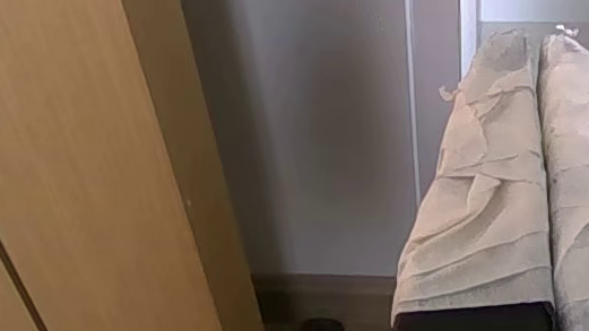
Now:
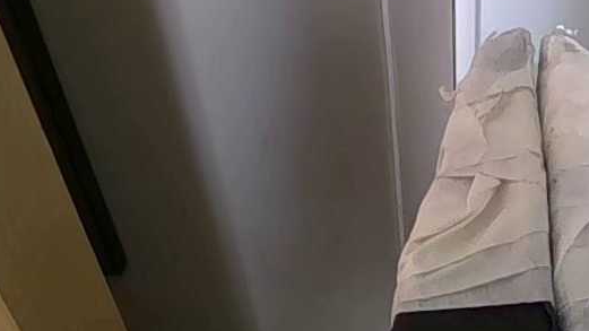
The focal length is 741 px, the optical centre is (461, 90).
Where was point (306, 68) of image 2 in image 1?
out of view
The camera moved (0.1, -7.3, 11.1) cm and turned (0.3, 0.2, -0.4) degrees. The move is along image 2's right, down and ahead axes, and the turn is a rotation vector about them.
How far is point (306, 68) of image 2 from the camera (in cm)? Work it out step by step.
Same point in image 1: out of view, so can't triangulate
Depth by eye ≈ 53.0 cm
